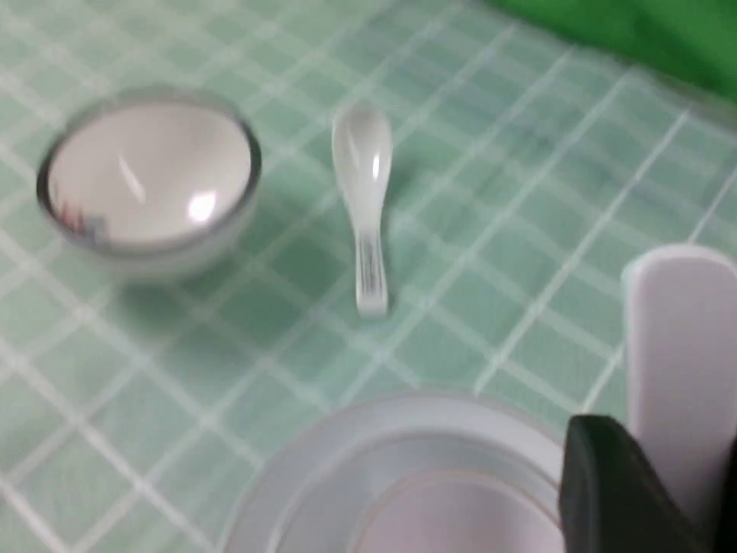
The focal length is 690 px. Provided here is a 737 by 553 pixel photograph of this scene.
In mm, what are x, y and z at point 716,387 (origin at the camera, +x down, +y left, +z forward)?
(18, -56, 110)

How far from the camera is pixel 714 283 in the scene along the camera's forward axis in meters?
0.11

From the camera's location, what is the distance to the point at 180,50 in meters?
0.52

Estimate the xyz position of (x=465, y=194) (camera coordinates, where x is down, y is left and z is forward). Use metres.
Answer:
(-0.052, -0.061, 0.438)

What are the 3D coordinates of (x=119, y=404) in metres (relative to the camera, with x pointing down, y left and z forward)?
(0.064, 0.123, 0.352)

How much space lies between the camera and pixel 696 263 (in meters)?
0.11

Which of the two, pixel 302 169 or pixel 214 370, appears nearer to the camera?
pixel 214 370

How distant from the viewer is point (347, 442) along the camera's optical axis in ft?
1.05

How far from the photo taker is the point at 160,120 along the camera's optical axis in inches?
15.98

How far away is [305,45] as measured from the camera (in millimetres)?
523

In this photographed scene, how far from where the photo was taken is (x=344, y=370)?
0.36 m

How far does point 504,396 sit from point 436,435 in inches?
3.28

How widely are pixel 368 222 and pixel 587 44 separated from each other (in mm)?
242

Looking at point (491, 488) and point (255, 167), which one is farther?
point (255, 167)

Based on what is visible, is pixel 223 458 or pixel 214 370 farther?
pixel 214 370

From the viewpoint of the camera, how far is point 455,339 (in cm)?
37.4

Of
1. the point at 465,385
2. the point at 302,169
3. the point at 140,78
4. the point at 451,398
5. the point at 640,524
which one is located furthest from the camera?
the point at 140,78

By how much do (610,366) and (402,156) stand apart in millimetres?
190

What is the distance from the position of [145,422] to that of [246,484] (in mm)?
61

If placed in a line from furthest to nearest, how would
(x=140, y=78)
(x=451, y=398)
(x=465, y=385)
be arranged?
(x=140, y=78) > (x=465, y=385) > (x=451, y=398)

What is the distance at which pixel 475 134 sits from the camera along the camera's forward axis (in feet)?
1.54

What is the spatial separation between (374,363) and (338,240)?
0.286 feet

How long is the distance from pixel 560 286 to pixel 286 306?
0.16 metres
